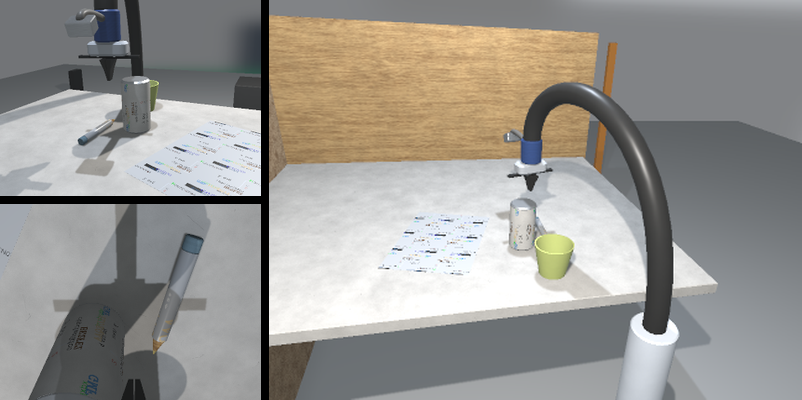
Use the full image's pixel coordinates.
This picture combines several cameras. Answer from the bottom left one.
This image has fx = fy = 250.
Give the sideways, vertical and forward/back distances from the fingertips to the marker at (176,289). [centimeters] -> 3.9 centimeters right; 0.5 centimeters up; 11.4 centimeters forward.
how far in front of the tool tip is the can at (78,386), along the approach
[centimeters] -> ~1.8 centimeters.
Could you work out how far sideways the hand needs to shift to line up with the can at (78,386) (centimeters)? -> 3.6 centimeters left.
